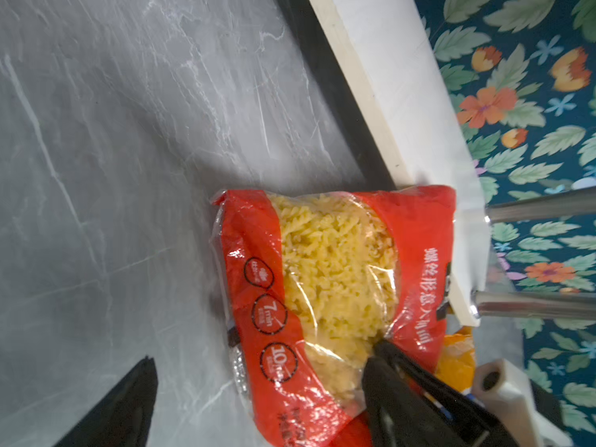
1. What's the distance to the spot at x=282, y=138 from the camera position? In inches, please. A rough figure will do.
9
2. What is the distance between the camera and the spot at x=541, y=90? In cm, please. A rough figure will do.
48
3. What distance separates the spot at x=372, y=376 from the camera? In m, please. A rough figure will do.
0.10
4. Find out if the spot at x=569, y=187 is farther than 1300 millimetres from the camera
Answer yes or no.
No.
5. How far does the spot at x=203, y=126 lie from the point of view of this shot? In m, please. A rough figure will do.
0.18
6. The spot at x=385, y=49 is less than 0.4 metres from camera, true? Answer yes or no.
Yes.
